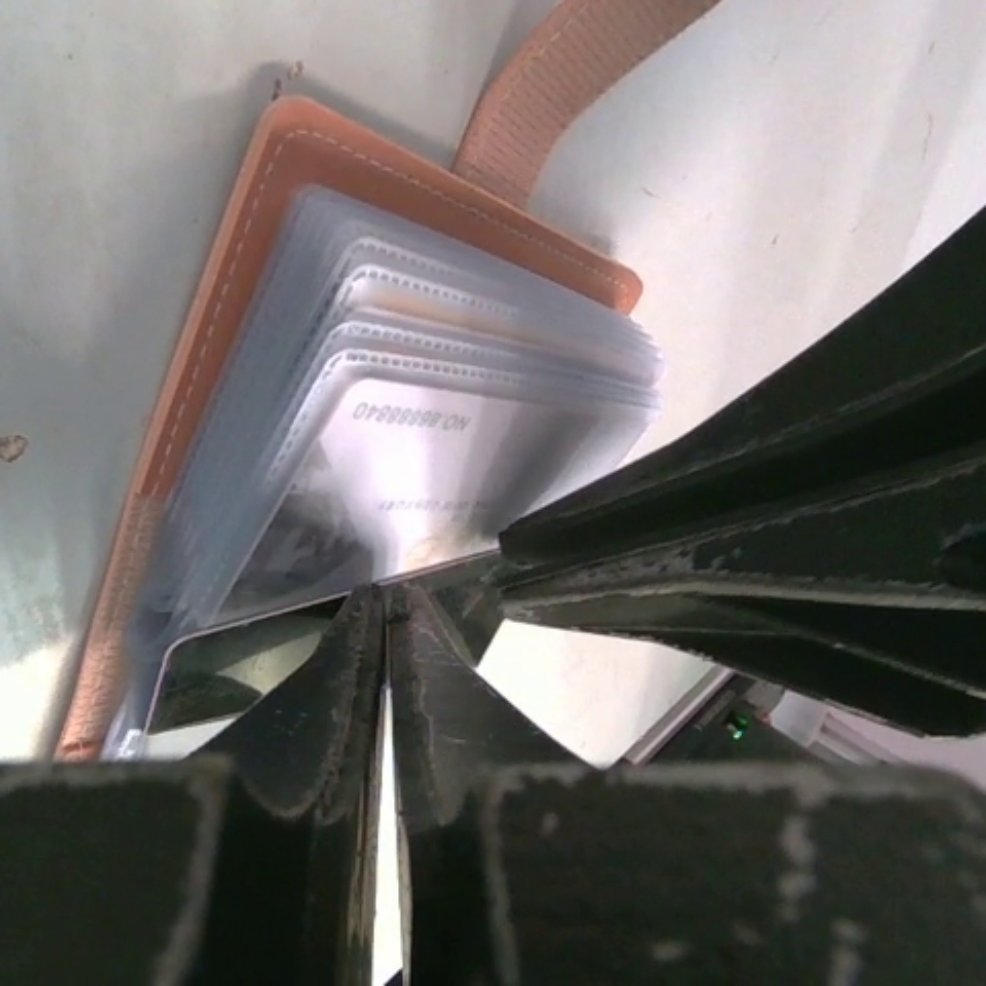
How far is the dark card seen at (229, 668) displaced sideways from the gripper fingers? 2.5 centimetres left
